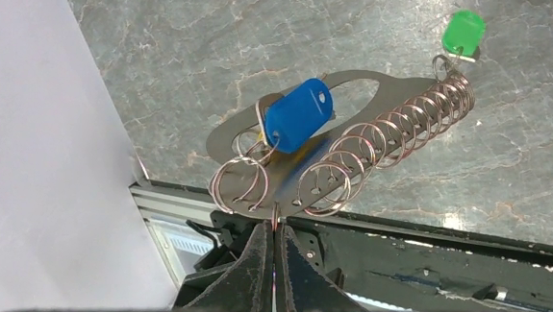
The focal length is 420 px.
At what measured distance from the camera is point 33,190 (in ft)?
2.128

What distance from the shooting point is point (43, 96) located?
2.145ft

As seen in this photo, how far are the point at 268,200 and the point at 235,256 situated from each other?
15.57 inches

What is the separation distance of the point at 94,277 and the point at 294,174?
2.282ft

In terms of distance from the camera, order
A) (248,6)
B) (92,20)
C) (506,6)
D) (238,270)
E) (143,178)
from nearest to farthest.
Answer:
(238,270)
(506,6)
(248,6)
(92,20)
(143,178)

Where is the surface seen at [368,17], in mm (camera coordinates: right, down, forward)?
(82, -123, 377)

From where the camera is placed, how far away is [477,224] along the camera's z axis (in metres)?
0.415

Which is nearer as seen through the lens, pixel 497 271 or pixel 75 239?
pixel 497 271

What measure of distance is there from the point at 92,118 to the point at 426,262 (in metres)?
0.582

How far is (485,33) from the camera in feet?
1.086

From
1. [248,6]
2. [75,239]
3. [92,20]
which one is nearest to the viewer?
[248,6]

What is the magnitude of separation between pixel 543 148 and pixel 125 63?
0.530 m

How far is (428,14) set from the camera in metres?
0.348

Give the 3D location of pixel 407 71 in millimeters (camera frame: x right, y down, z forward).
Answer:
(119, -76, 381)

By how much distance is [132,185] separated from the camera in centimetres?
79.0

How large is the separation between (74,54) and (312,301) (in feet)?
2.334

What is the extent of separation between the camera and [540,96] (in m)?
0.330

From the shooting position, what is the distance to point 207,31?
19.30 inches

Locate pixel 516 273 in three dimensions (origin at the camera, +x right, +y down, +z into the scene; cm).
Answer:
(24.8, 12.1, 41.4)

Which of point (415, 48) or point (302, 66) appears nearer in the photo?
point (415, 48)

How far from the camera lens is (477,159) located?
1.257 feet

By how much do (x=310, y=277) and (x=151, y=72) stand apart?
0.542 m

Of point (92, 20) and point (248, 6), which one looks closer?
point (248, 6)
